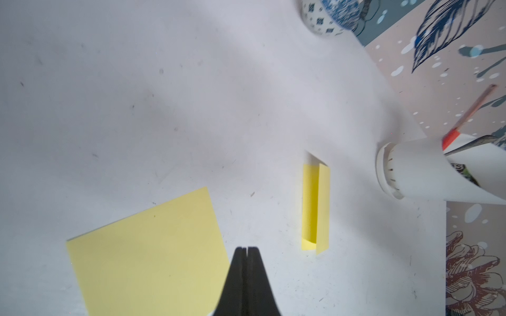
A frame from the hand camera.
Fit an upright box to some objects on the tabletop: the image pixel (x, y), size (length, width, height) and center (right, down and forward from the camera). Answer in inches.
1. folded yellow paper: [315, 224], [4.7, 1.7, 0.7], [4.0, 2.7, 10.8] in

